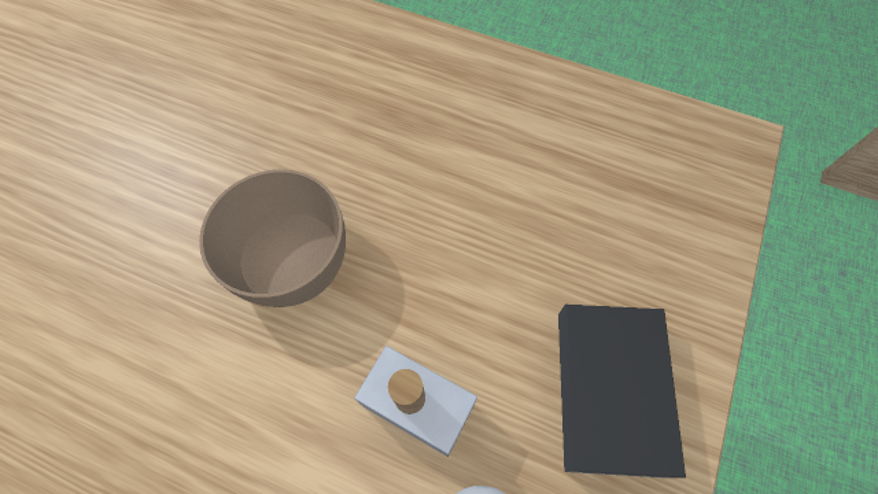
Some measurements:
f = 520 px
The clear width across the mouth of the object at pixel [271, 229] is 9.8 centimetres.
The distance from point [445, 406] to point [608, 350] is 12.2 centimetres.
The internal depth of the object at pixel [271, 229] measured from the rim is 4.9 centimetres.
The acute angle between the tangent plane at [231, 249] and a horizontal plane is 72°.
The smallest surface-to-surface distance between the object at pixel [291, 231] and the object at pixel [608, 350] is 16.8 centimetres.
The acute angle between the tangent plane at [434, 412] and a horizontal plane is 0°.
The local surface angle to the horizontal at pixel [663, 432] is 0°.
